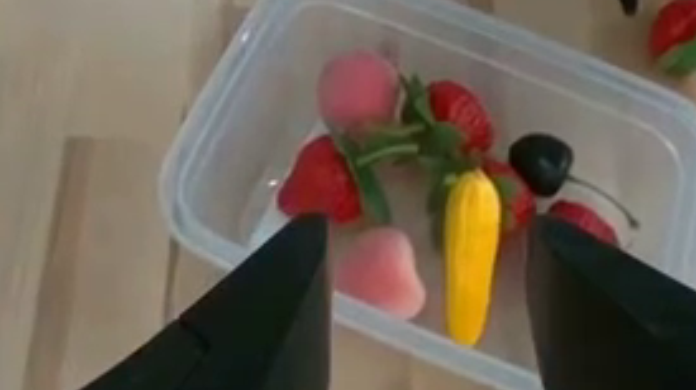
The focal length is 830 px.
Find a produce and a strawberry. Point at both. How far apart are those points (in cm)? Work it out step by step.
Produce: at (378, 277), depth ≈ 28.6 cm
Strawberry: at (692, 26), depth ≈ 35.0 cm
Offset in the image plane ≈ 16.3 cm
Depth offset = 35.0 − 28.6 = 6.4 cm
Total distance = √(offset in the image plane² + depth offset²) = √(16.3² + 6.4²) = 17.5 cm
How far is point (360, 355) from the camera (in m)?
0.291
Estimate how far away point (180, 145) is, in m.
0.264
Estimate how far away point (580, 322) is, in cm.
8.9
